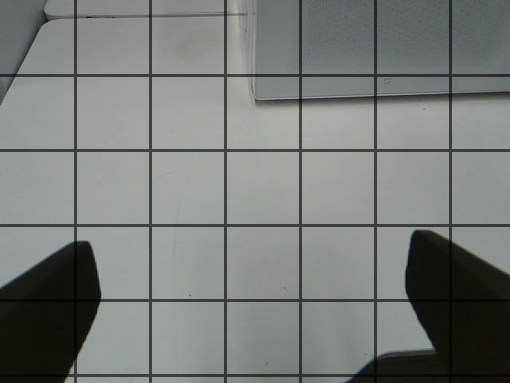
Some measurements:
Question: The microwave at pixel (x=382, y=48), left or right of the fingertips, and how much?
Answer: right: 17 cm

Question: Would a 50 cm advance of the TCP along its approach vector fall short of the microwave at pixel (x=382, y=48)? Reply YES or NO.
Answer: NO

